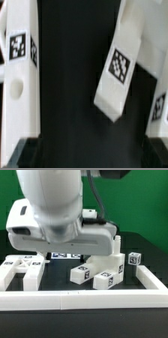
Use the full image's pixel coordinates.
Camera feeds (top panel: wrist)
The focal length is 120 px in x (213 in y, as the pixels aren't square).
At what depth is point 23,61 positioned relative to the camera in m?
0.142

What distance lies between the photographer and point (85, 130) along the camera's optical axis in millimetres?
153

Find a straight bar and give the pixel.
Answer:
(19, 82)

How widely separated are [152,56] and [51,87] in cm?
14.6

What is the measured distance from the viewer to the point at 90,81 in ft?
0.547

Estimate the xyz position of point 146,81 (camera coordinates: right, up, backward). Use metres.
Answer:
(0.085, 0.001, -0.164)

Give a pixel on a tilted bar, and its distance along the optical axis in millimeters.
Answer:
(118, 67), 137 millimeters

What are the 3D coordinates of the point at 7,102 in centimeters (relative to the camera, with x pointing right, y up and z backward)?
(-8.7, -1.2, -13.2)

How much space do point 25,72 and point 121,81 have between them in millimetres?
110

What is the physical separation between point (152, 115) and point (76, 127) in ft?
0.316

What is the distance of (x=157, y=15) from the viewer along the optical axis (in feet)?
0.472

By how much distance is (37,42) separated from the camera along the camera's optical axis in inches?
7.01

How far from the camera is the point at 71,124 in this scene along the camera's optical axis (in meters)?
0.155

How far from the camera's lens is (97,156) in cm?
14.6

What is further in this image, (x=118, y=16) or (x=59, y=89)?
(x=59, y=89)

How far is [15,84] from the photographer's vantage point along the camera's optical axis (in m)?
0.140

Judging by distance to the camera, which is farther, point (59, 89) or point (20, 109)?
point (59, 89)

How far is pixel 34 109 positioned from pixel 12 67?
0.123 feet
